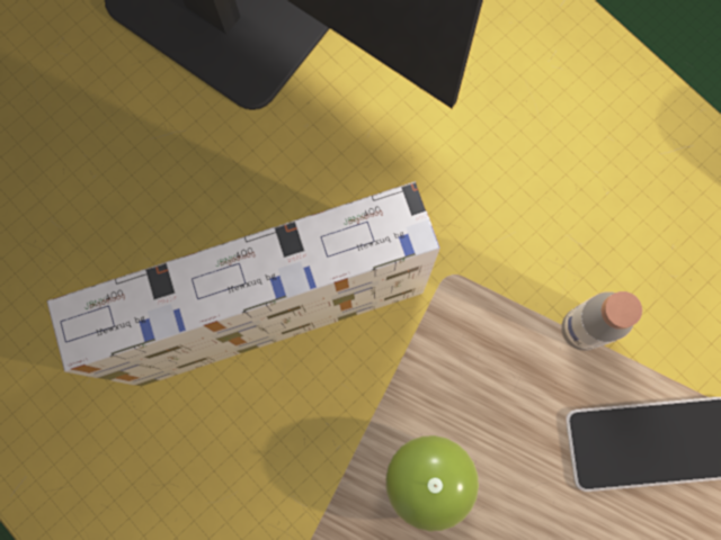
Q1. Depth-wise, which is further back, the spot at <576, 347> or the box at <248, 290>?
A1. The spot at <576, 347>.

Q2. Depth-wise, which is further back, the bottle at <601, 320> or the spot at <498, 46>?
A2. The spot at <498, 46>.

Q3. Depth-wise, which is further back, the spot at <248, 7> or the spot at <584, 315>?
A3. The spot at <248, 7>.

